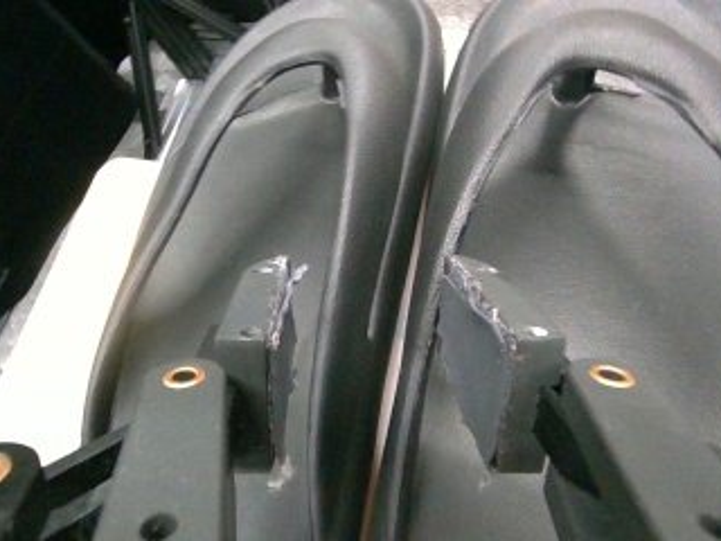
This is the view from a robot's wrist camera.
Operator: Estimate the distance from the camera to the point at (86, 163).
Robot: 119.3 centimetres
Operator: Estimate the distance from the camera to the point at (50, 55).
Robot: 102.3 centimetres
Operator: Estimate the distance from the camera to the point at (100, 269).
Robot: 44.4 centimetres
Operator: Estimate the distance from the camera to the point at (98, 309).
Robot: 42.8 centimetres
